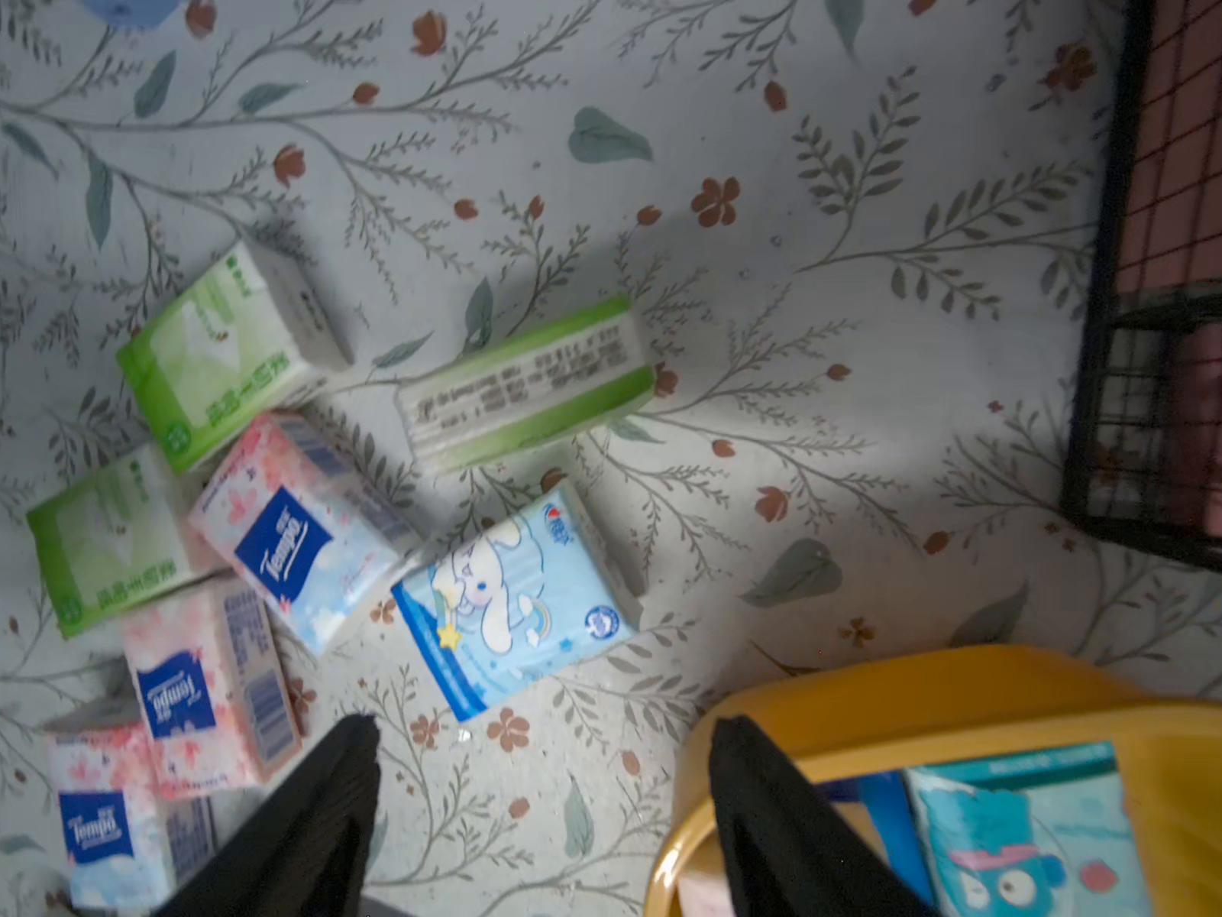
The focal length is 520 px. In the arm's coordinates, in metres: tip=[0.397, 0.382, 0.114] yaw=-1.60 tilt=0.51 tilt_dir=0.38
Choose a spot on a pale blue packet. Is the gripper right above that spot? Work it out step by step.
Pale blue packet: at (524, 603)
Going straight down, the gripper lands at: (603, 614)
Gap right in the image ≈ -0.026 m
Gap up in the image ≈ 0.002 m
Image right, in the arm's axes = (cos(yaw), sin(yaw)) = (cos(-1.60), sin(-1.60)) = (-0.029, -1.000)
Image up, in the arm's axes = (-sin(yaw), cos(yaw)) = (1.000, -0.029)
Move = gap right × image right + gap up × image up = -0.026 × (-0.029, -1.000) + 0.002 × (1.000, -0.029) = (0.003, 0.026) m
Target = tip + move = (0.397, 0.382) + (0.003, 0.026) = (0.400, 0.408) m
Length of the move = √(0.003² + 0.026²) = 0.026 m
Lined up (within 0.02 m)? 0.026 ≥ 0.02, so no
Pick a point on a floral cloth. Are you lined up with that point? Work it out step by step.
Floral cloth: at (825, 176)
Going straight down, the gripper lands at: (603, 614)
Gap right in the image ≈ 0.074 m
Gap up in the image ≈ 0.139 m
Image right, in the arm's axes = (cos(yaw), sin(yaw)) = (cos(-1.60), sin(-1.60)) = (-0.029, -1.000)
Image up, in the arm's axes = (-sin(yaw), cos(yaw)) = (1.000, -0.029)
Move = gap right × image right + gap up × image up = 0.074 × (-0.029, -1.000) + 0.139 × (1.000, -0.029) = (0.137, -0.078) m
Target = tip + move = (0.397, 0.382) + (0.137, -0.078) = (0.534, 0.304) m
Length of the move = √(0.137² + (-0.078)²) = 0.158 m
Lined up (within 0.02 m)? 0.158 ≥ 0.02, so no
